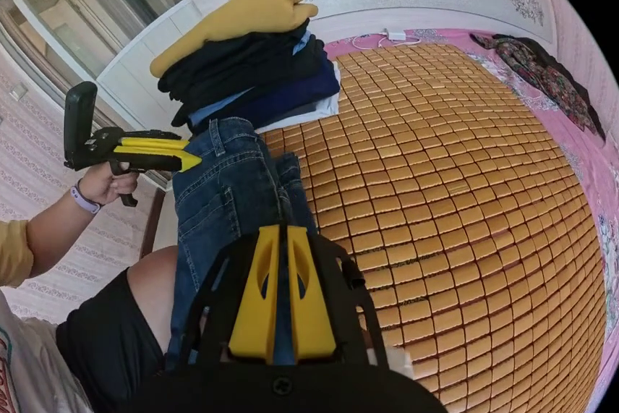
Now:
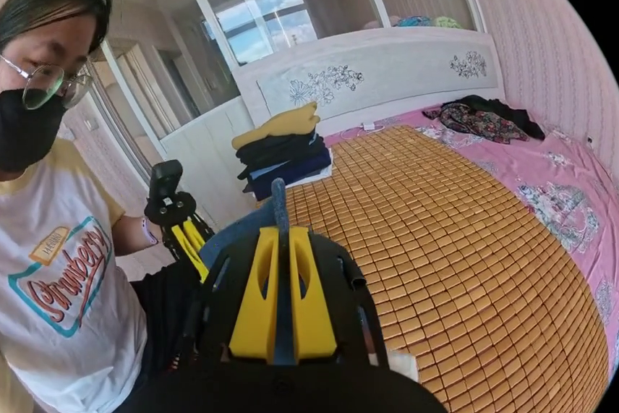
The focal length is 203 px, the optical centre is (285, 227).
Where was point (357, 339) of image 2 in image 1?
on the gripper
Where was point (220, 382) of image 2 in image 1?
on the gripper
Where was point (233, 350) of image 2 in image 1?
on the gripper
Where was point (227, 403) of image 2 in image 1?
on the gripper
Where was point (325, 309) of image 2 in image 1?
on the gripper
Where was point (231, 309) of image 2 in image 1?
on the gripper
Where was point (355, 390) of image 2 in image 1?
on the gripper
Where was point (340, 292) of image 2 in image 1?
on the gripper
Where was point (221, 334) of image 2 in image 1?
on the gripper
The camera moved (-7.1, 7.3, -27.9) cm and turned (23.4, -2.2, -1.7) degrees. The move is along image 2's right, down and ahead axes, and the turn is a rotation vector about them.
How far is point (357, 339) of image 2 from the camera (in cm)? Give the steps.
Same point in image 1: it moves with the camera, so can't triangulate
Depth by eye ≈ 6.0 cm
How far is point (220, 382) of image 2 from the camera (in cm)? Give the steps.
Same point in image 1: it moves with the camera, so can't triangulate
Depth by eye ≈ 4.4 cm
